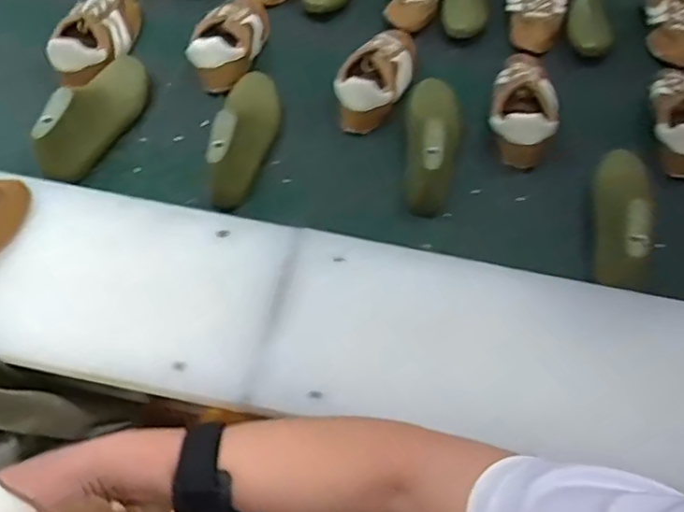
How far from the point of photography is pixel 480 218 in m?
0.87

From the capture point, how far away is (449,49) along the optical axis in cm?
104.5

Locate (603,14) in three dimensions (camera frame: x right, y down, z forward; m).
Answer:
(0.500, -0.461, 1.092)

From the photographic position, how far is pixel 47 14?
1046 millimetres

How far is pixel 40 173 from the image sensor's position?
2.557 ft

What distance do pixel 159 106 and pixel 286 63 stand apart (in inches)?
11.92

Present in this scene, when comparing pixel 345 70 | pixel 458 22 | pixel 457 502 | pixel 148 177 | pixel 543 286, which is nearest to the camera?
pixel 457 502

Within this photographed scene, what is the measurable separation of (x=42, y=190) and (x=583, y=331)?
28.22 inches

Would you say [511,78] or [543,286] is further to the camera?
[511,78]

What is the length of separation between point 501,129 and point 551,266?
22.3cm

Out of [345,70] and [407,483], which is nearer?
[407,483]

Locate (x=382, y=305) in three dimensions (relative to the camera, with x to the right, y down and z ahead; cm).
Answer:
(5.4, 6.6, 77.3)

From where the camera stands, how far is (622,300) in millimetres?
708

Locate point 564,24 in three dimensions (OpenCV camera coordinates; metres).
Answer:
(0.428, -0.445, 1.101)

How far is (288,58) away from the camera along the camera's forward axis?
3.723ft

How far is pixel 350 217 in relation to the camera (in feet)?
2.67

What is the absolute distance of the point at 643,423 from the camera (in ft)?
2.45

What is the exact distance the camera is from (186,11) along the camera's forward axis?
1.12 metres

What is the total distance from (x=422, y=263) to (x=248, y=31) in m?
0.54

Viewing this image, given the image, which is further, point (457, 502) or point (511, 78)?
point (511, 78)

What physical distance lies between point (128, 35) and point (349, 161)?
481 mm

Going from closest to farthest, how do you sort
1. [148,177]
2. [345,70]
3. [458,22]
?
[148,177] < [345,70] < [458,22]

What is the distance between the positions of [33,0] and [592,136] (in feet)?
3.53
